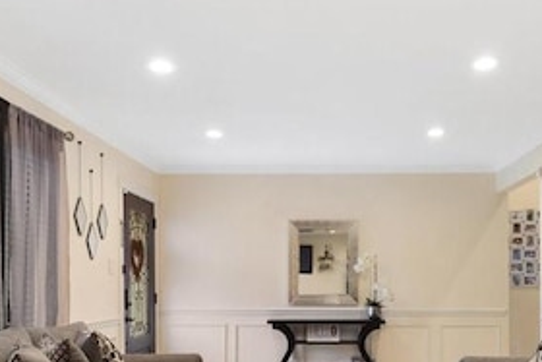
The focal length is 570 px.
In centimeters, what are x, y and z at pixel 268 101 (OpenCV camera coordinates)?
(-1, -52, 407)

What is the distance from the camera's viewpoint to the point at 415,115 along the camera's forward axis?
4335 mm

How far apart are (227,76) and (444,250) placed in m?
3.51

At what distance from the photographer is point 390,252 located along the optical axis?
6065 millimetres

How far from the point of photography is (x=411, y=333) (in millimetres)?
5877

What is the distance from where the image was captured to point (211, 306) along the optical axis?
613 centimetres

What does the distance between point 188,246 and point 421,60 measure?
372 centimetres

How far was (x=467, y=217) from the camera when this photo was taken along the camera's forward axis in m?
6.07

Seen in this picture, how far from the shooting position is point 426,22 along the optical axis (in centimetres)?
283

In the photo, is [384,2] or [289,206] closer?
[384,2]

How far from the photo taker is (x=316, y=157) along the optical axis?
581 centimetres

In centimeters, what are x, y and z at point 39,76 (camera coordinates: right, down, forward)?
(-138, -60, 366)

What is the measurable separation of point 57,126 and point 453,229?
13.3 ft

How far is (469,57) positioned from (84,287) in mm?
3133

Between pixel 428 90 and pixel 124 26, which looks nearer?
pixel 124 26

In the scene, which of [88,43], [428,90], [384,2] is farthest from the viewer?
[428,90]

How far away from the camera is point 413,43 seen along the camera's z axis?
3.07m

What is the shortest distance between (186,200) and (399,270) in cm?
244

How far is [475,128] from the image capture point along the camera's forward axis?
4674 mm

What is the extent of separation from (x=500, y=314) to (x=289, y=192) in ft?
8.65

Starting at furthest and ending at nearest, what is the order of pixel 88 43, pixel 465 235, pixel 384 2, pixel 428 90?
pixel 465 235 > pixel 428 90 > pixel 88 43 > pixel 384 2

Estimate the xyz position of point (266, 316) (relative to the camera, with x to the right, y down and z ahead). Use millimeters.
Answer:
(-45, 1477, 6025)

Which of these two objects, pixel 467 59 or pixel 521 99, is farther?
pixel 521 99
